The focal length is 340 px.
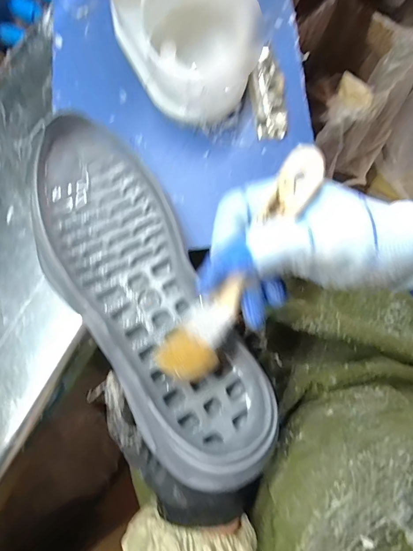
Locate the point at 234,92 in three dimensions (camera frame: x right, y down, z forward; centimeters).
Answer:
(2.8, -18.0, 33.8)

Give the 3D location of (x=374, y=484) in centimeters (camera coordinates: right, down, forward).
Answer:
(10.0, 12.5, 20.6)

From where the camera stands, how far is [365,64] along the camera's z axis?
88.5 cm

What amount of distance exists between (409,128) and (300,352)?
0.864m

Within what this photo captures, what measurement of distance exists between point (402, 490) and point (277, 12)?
0.447 metres

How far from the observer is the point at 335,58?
0.892m

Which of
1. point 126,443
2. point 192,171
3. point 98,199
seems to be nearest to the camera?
point 126,443

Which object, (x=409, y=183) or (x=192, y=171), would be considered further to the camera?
(x=409, y=183)

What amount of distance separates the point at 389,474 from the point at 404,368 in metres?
0.176

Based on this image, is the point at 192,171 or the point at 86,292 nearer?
the point at 86,292

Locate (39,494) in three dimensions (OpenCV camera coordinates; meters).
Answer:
(-0.359, 0.469, 0.739)

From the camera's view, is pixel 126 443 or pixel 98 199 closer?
pixel 126 443

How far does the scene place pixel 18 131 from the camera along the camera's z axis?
0.356 m

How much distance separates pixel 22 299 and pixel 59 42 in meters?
0.279

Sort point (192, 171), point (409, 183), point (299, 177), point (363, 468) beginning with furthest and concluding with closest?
1. point (409, 183)
2. point (192, 171)
3. point (363, 468)
4. point (299, 177)

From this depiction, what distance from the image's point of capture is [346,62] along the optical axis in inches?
35.07

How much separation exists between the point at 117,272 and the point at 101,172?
93mm

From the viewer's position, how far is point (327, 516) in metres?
0.213

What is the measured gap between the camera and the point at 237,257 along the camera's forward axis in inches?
7.46

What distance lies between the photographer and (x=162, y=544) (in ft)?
0.847

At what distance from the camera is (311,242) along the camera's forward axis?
0.585 feet

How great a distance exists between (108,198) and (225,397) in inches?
7.76

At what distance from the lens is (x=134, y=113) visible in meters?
0.355
